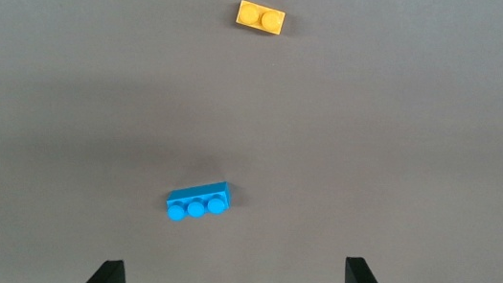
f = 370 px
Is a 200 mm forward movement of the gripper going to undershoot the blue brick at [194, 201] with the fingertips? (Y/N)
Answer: Y
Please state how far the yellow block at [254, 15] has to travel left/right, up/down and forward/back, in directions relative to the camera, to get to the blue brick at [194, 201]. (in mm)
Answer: left by 95 mm, down by 270 mm, forward by 82 mm
